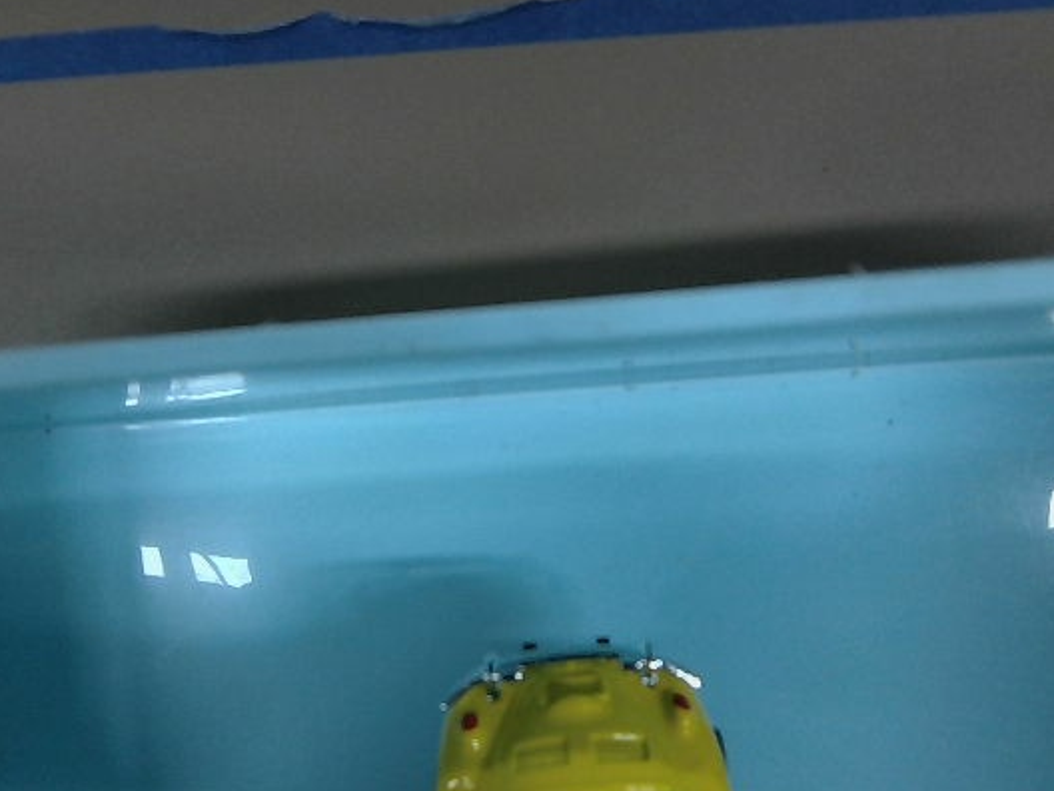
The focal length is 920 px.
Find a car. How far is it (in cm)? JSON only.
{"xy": [579, 752], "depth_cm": 12.9}
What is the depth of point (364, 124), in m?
0.197
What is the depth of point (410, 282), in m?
0.197
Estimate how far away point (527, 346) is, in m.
0.093
